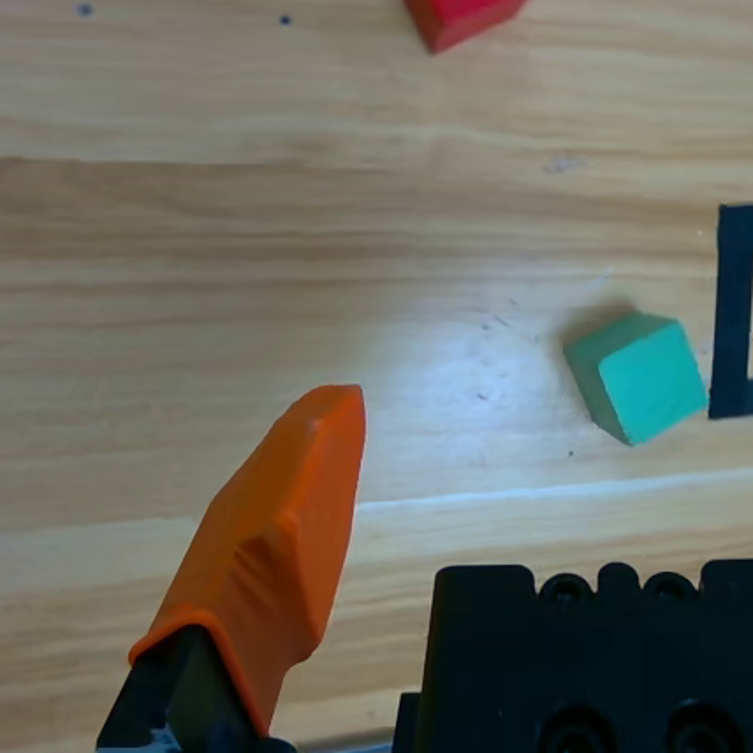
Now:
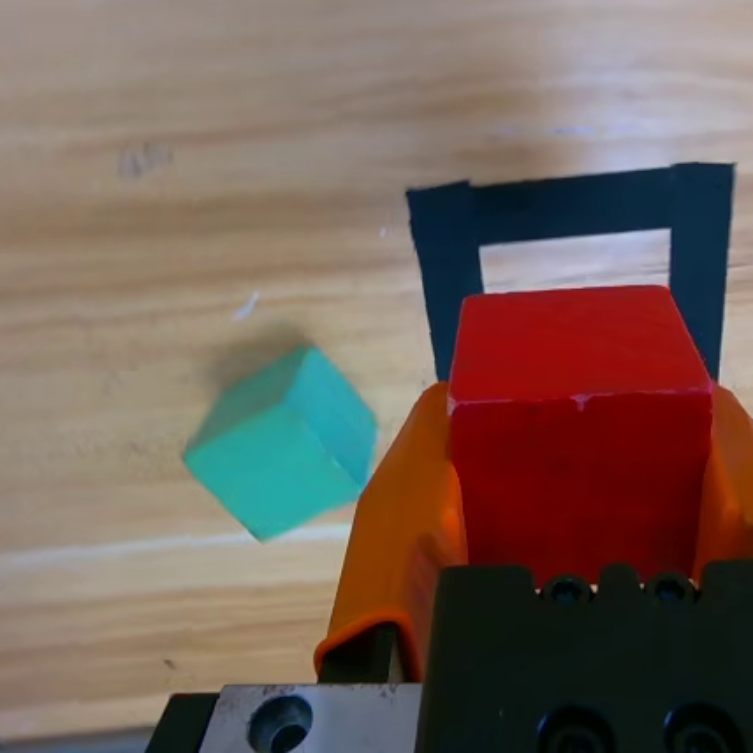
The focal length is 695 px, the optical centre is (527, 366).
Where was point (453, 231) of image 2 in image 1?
[741, 237]
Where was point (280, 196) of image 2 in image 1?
[643, 199]
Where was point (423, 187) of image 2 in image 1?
[729, 204]
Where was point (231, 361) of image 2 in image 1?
[577, 322]
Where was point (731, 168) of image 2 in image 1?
out of view
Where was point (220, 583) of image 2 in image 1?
[505, 541]
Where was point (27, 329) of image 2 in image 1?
[437, 281]
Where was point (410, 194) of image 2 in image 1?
[721, 208]
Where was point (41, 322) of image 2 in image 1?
[450, 276]
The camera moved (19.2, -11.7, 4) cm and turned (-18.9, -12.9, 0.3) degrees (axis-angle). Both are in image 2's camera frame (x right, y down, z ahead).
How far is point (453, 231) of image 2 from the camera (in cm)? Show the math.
In image 1: (741, 237)
Lens distortion: small
Corrected for the turn = (741, 237) rotated by (18.9, 12.9, -0.3) degrees = (974, -61)
Parallax in x = 974 − 453 = 521 px
Pixels from centre = 974 − 527 = 447 px
Depth = (focal length × move right − pixels from centre × move ahead) ÷ parallax = (695 × 19.2 − 447 × 4) ÷ 521 = (13344 − 1788) ÷ 521 = 11556 ÷ 521 = 22.2 cm
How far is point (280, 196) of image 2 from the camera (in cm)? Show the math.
In image 1: (643, 199)
Lens distortion: small
Corrected for the turn = (643, 199) rotated by (18.9, 12.9, -0.3) degrees = (846, -102)
Parallax in x = 846 − 280 = 566 px
Pixels from centre = 846 − 527 = 319 px
Depth = (focal length × move right − pixels from centre × move ahead) ÷ parallax = (695 × 19.2 − 319 × 4) ÷ 566 = (13344 − 1276) ÷ 566 = 12068 ÷ 566 = 21.3 cm
